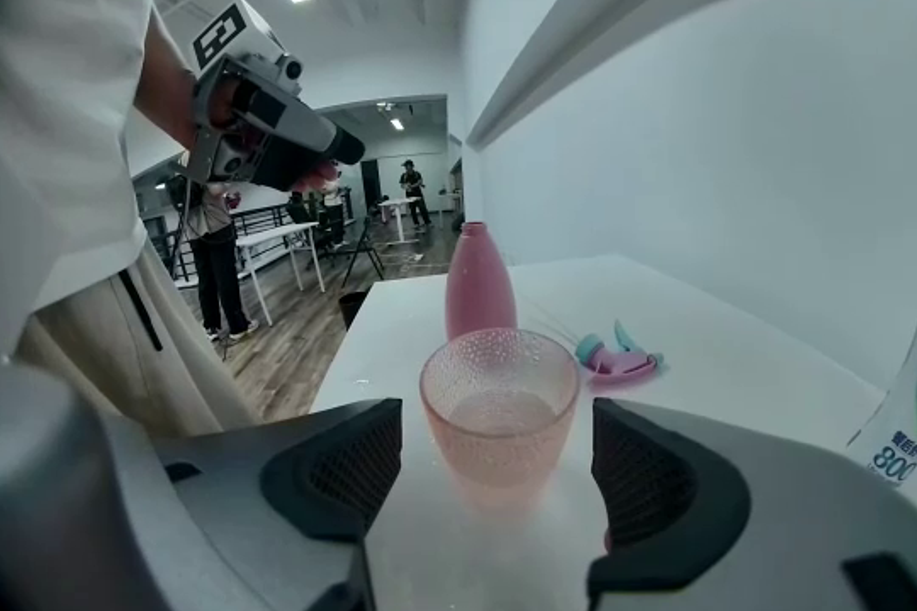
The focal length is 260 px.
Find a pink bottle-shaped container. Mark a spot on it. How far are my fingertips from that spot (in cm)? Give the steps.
Where the fingertips would meet: pixel (472, 398), depth: about 10.7 cm
Pink bottle-shaped container: pixel (478, 279), depth: about 25.2 cm
Ahead = object depth - fingertip depth = 25.2 - 10.7 = 14.5 cm
Right of the fingertips: about -0.4 cm
Down from the fingertips: about -5.1 cm
Total distance = sqrt(ahead^2 + right^2 + down^2) = sqrt(14.5^2 + (-0.4)^2 + (-5.1)^2) = 15.4 cm
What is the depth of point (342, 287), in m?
2.652
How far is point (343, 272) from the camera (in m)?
3.139
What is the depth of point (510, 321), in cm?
27.1
